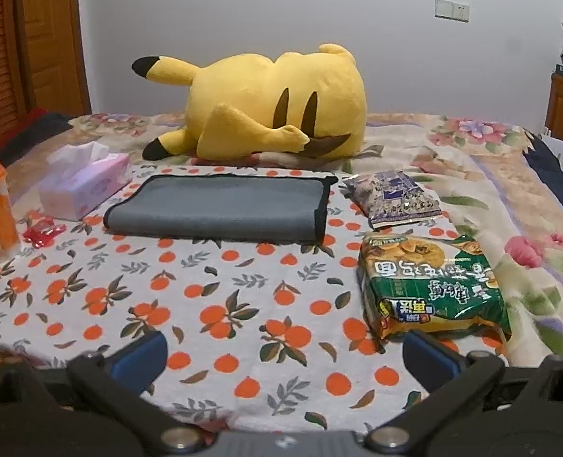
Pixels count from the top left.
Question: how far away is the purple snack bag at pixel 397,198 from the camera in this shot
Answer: 48.2 cm

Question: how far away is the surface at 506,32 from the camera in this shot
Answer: 128.6 cm

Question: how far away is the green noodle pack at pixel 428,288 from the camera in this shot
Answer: 30.0 cm

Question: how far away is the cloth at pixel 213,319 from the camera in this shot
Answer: 32.4 cm

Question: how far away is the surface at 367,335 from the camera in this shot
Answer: 30.4 cm

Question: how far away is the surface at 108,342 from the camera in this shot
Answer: 29.1 cm

